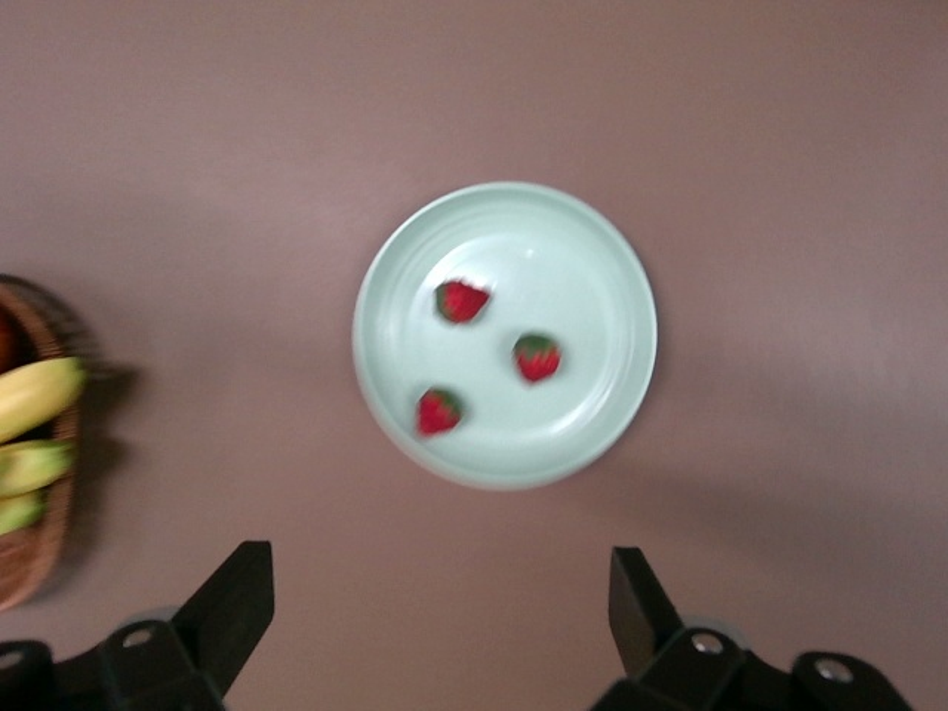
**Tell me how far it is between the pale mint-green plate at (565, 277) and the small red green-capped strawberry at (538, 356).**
6cm

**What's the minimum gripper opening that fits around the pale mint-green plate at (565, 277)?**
20cm

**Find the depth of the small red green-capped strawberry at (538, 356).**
37cm

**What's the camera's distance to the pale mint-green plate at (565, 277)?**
39cm

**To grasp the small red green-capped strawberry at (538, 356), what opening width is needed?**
3cm

